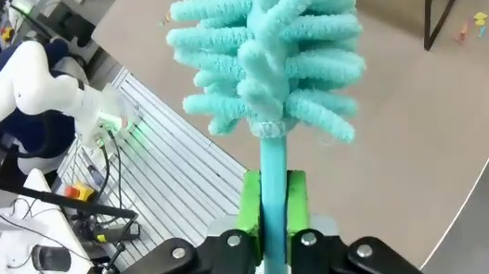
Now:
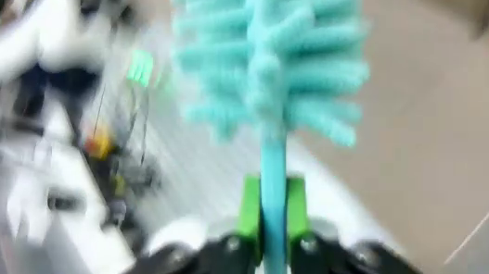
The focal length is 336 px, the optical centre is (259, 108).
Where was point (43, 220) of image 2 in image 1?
out of view
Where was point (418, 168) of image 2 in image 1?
[387, 180]
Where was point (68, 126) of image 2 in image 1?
[45, 184]
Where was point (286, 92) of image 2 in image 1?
moved
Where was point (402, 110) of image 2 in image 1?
[363, 129]
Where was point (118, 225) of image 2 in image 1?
out of view
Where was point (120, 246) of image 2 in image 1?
out of view
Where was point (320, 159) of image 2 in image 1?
hidden
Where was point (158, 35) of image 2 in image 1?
[125, 89]
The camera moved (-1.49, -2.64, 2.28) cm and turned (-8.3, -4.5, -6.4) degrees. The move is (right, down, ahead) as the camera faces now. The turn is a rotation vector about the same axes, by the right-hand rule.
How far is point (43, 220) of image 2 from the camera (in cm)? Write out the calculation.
Match in image 1: out of view, so can't triangulate
Depth by eye: about 95.6 cm
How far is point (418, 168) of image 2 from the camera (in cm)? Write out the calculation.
Match in image 1: (387, 180)
Lens distortion: too large to triangulate
Depth by eye: about 50.3 cm
